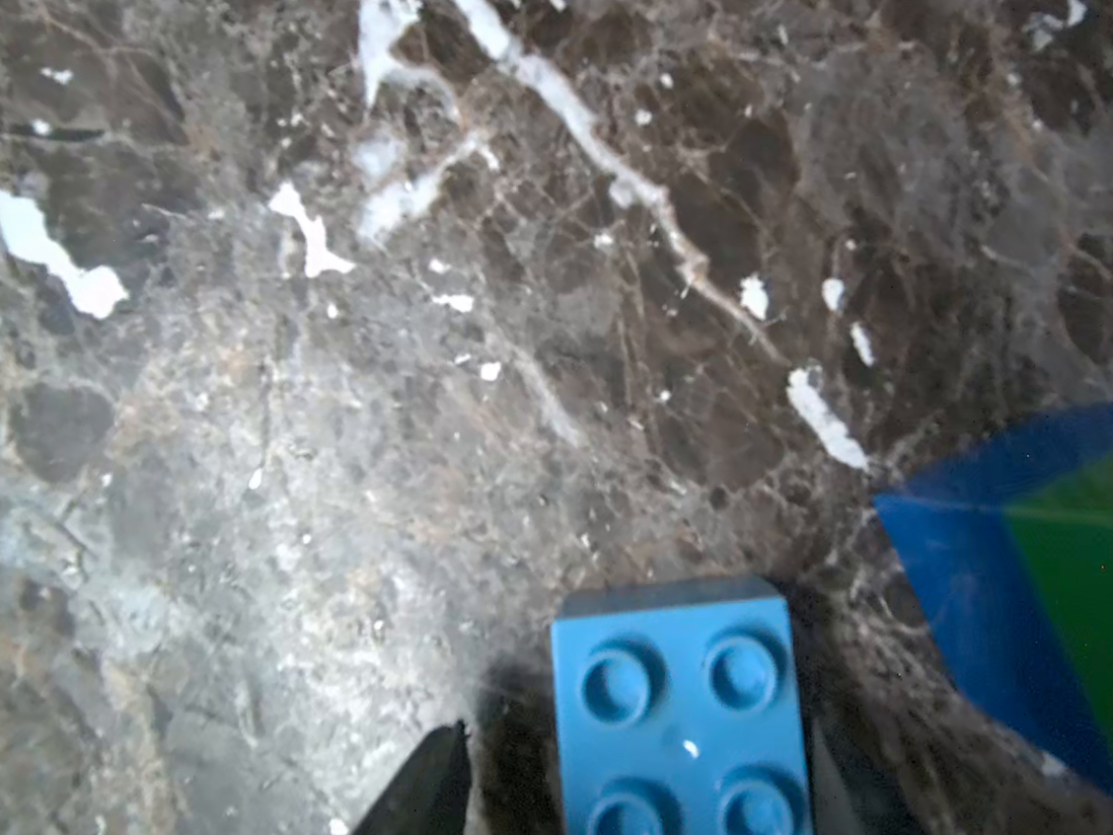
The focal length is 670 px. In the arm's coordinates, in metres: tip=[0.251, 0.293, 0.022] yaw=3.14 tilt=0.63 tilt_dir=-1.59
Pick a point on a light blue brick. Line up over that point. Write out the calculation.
Light blue brick: at (676, 686)
Where the gripper would land: (628, 759)
Gap right in the image ~ 0.006 m
Gap up in the image ~ 0.012 m
Image right, in the arm's axes = (cos(yaw), sin(yaw)) = (cos(3.14), sin(3.14)) = (-1.000, 0.002)
Image up, in the arm's axes = (-sin(yaw), cos(yaw)) = (-0.002, -1.000)
Move = gap right * image right + gap up * image up = 0.006 * (-1.000, 0.002) + 0.012 * (-0.002, -1.000) = (-0.006, -0.012) m
New position = tip + move = (0.251, 0.293) + (-0.006, -0.012) = (0.245, 0.281) m
Distance to move = sqrt((-0.006)**2 + (-0.012)**2) = 0.013 m
Already lined up (within 0.02 m)? 0.013 < 0.02, so yes
